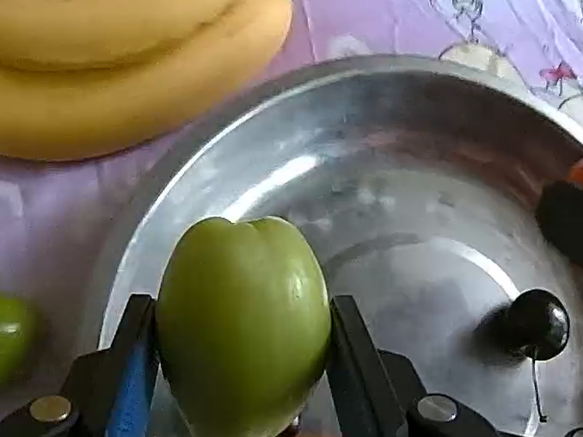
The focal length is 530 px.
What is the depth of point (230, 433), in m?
0.10
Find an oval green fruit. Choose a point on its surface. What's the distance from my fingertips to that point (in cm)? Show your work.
Where the fingertips would meet: at (235, 313), depth ≈ 13.1 cm
Oval green fruit: at (241, 292), depth ≈ 10.0 cm
Ahead = object depth - fingertip depth = 10.0 - 13.1 = -3.1 cm
Right of the fingertips ≈ 0.1 cm
Down from the fingertips ≈ -1.2 cm
Straight-line distance = √(ahead² + right² + down²) = √((-3.1)² + 0.1² + (-1.2)²) = 3.3 cm
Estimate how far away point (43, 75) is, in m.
0.18
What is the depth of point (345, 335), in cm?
10.5
